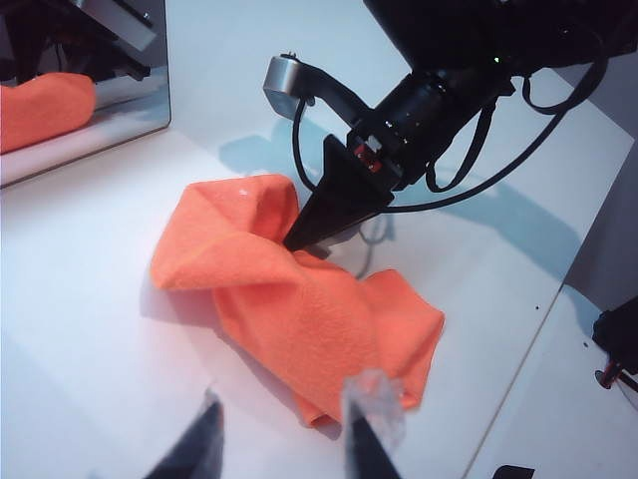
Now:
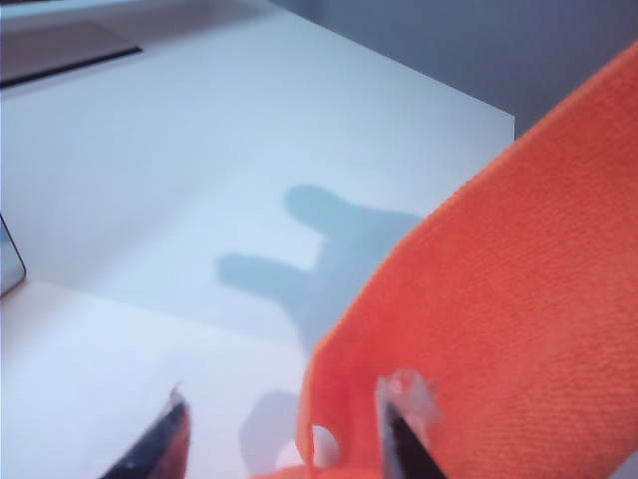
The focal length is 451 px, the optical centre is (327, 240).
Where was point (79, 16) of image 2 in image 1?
out of view
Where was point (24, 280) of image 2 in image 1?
[168, 127]
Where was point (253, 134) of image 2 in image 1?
[371, 78]
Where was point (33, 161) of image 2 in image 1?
[192, 44]
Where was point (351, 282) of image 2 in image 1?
[414, 224]
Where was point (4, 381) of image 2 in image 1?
[138, 190]
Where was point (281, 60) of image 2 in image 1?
hidden
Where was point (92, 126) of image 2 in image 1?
[242, 31]
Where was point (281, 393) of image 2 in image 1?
hidden
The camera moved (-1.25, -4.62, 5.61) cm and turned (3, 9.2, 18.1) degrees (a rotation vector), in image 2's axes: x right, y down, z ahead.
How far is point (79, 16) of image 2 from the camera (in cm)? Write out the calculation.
Match in image 1: out of view, so can't triangulate
Depth by eye ≈ 65.5 cm
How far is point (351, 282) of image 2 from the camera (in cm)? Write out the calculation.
Match in image 1: (414, 224)
Lens distortion: small
Without the rotation = (414, 224) rotated by (-3, -9.2, -18.1) degrees = (336, 233)
Disparity in y = 233 - 282 = -49 px
Pixels from centre = 233 - 240 = -7 px
Depth = (focal length · move down - pixels from centre · move ahead) / disparity = (451 · (-4.62) - (-7) · 5.61) / (-49) = (-2083.62 - (-39.27)) / (-49) = -2044.35 / (-49) = 41.7 cm
